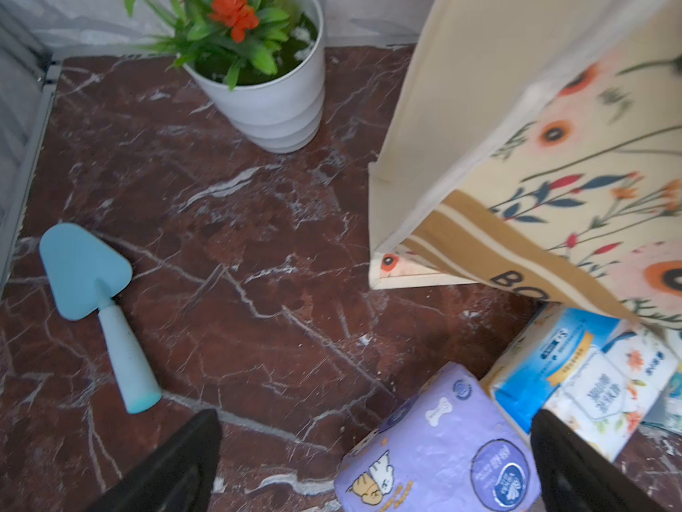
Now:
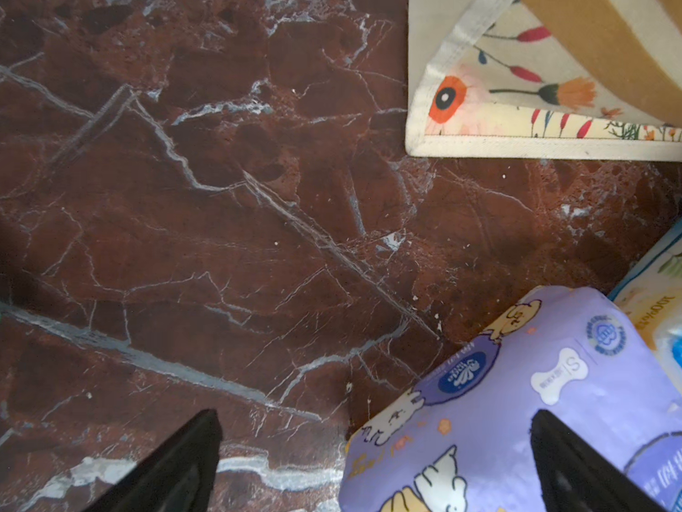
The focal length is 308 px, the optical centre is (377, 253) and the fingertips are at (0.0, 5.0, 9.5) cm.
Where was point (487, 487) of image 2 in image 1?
[403, 469]
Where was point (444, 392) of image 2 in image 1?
[388, 425]
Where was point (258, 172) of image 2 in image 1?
[290, 305]
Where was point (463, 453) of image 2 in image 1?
[392, 453]
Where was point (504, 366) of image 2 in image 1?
[414, 408]
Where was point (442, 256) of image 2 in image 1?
[394, 347]
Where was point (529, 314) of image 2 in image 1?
[434, 379]
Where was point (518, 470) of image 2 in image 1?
[418, 461]
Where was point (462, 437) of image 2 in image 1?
[392, 445]
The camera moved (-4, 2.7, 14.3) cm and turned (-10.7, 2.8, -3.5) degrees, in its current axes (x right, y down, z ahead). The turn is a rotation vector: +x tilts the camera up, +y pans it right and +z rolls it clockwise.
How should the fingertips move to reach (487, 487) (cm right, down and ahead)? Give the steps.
Same point in image 1: (403, 469)
Lens distortion: small
Corrected for the turn = (403, 469) rotated by (10.7, -2.8, 3.5) degrees = (376, 393)
Parallax in x = 376 - 487 = -111 px
Pixels from centre = 376 - 377 = -1 px
Depth = (focal length · move right - pixels from centre · move ahead) / parallax = (308 · (-4) - (-1) · 14.3) / (-111) = (-1232 - (-14.3)) / (-111) = -1217.7 / (-111) = 11.0 cm
Right of the camera ≈ 3.9 cm
Down from the camera ≈ 7.8 cm
Offset = (right, down, depth) - fingertips = (3.9, 7.8, 11.0) - (0.0, 5.0, 9.5) = (3.9, 2.8, 1.5) cm
Would the fingertips close on that exact spot? no
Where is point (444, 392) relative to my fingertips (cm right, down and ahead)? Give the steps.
Same point in image 1: (388, 425)
Lens distortion: small
Corrected for the turn = (388, 425) rotated by (10.7, -2.8, 3.5) degrees = (365, 356)
Parallax in x = 365 - 444 = -79 px
Pixels from centre = 365 - 377 = -12 px
Depth = (focal length · move right - pixels from centre · move ahead) / parallax = (308 · (-4) - (-12) · 14.3) / (-79) = (-1232 - (-171.6)) / (-79) = -1060.4 / (-79) = 13.4 cm
Right of the camera ≈ 2.9 cm
Down from the camera ≈ 5.7 cm
Offset = (right, down, depth) - fingertips = (2.9, 5.7, 13.4) - (0.0, 5.0, 9.5) = (2.9, 0.7, 3.9) cm
Would the fingertips close on that exact spot? no
